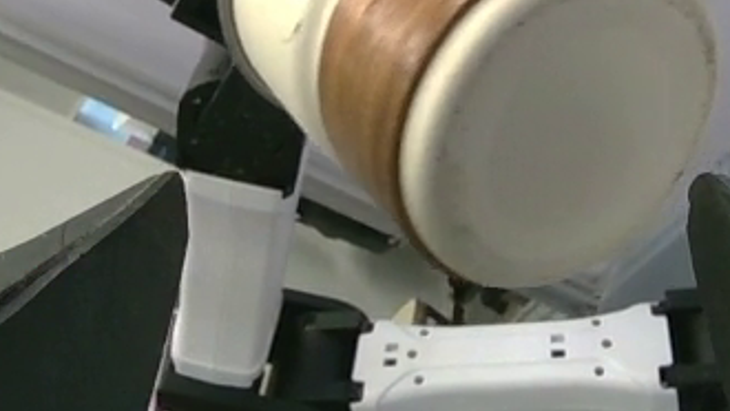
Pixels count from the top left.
> how far left or right do the fingers have to go to be in line with the tan-based cup at (498,54)
I need it in cm. Number only. Count right as positive.
0.9
> Along the line the hand is pointing, how far ahead of the fingertips does the tan-based cup at (498,54) lie? I need it in cm. Number only.
0.5
